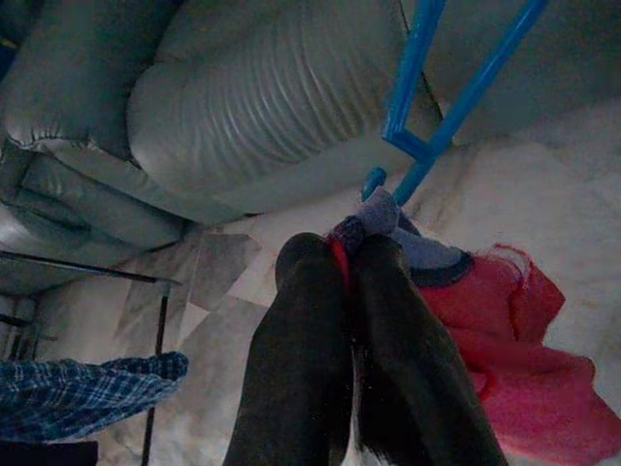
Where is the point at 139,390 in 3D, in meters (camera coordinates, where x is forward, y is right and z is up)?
(0.435, -0.199, -0.174)

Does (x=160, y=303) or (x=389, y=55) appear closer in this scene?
(x=389, y=55)

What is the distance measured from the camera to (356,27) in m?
0.50

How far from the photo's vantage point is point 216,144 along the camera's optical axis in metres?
0.64

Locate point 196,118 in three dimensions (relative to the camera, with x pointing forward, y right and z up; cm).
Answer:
(62.9, -19.4, 19.0)

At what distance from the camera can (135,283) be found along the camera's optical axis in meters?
1.13

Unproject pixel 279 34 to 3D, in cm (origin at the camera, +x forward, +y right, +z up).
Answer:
(57.5, -5.4, 30.1)

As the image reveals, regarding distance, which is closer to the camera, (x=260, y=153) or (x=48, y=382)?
(x=48, y=382)

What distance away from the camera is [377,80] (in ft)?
1.71

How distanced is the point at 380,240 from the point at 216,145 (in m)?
0.59

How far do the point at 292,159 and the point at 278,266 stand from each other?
59.1cm

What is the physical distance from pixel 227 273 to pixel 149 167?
355 millimetres

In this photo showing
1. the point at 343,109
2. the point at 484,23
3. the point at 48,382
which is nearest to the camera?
the point at 48,382

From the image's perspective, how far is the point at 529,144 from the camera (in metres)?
0.71

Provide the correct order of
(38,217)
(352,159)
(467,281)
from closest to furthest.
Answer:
(467,281) → (352,159) → (38,217)

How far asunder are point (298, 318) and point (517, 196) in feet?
2.41

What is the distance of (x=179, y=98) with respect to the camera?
2.133 ft

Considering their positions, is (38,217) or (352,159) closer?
(352,159)

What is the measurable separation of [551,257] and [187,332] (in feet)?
2.64

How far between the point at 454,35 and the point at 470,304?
44.9 cm

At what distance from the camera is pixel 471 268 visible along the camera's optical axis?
140 millimetres

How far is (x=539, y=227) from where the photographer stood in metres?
0.66

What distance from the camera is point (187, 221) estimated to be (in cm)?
109.3
